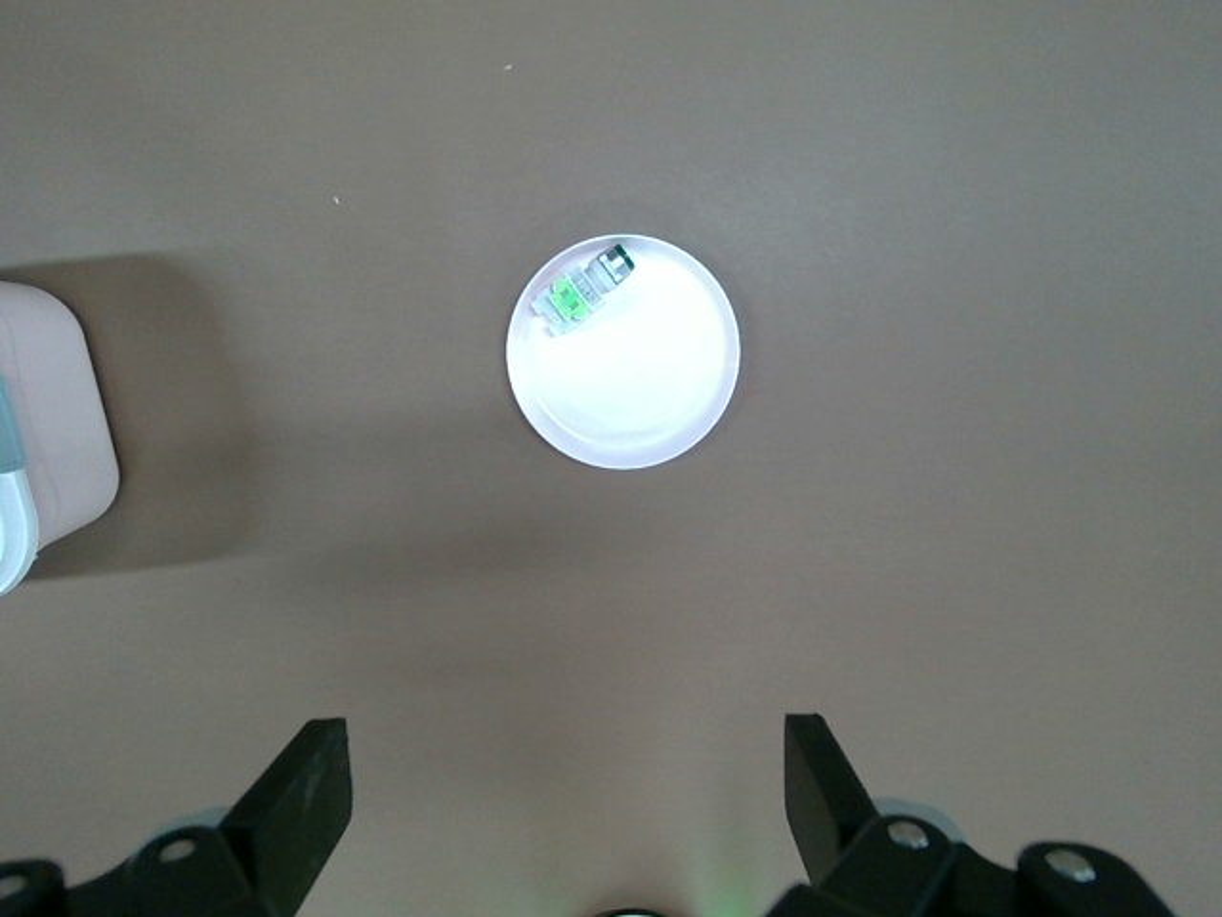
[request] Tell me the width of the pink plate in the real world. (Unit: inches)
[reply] approx. 7.3 inches
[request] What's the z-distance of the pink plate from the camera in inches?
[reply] approx. 23.8 inches
